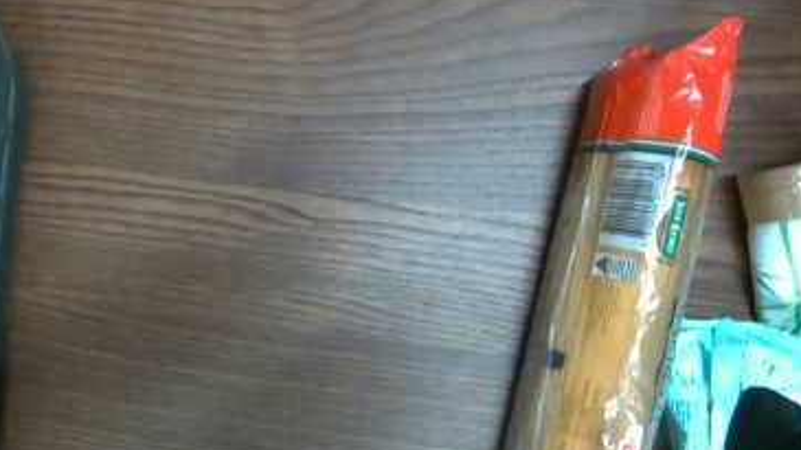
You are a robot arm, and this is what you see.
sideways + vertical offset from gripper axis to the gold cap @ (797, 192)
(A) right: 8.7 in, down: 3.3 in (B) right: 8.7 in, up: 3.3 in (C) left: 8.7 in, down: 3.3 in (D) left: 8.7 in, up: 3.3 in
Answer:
A
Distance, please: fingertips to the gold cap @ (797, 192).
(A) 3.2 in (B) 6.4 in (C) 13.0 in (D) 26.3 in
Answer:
C
